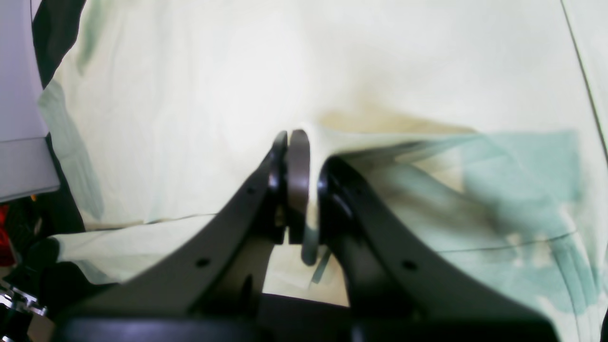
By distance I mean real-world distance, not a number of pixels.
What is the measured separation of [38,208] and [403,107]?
0.838 meters

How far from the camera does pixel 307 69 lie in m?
0.183

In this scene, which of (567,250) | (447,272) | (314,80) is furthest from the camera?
(314,80)

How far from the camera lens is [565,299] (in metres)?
0.129

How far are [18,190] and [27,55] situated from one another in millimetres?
249

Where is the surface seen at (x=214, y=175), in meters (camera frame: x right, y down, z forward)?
(-0.088, 0.005, 0.255)

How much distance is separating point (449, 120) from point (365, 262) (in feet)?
0.364

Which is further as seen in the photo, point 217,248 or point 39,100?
point 39,100

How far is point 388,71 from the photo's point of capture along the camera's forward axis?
15.5 cm

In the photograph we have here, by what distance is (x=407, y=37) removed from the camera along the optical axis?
14.7cm

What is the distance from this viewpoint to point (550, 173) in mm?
125

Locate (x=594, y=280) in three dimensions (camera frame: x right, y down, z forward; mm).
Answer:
(139, 53, 122)

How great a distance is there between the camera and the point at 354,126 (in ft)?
0.566

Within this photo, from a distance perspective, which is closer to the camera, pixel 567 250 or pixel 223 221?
pixel 223 221

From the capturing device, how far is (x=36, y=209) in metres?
0.612

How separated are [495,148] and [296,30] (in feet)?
0.475

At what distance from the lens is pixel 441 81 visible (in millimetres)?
142

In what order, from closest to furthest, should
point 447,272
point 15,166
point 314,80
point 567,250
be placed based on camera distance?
point 447,272
point 567,250
point 314,80
point 15,166

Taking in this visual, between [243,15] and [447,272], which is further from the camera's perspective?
[243,15]

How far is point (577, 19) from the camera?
111 mm

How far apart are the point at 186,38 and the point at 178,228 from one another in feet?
0.652

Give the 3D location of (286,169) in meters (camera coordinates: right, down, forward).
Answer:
(-0.007, -0.001, 0.095)
